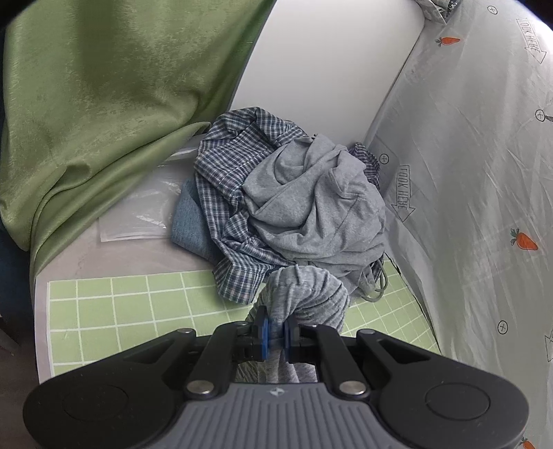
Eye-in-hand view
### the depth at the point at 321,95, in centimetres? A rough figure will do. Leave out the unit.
46

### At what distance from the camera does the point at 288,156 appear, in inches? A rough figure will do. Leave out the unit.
15

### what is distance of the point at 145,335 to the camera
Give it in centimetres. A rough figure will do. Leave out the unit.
24

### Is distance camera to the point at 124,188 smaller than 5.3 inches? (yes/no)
No.

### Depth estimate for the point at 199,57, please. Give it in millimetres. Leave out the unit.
321

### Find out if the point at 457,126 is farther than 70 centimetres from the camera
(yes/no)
No.

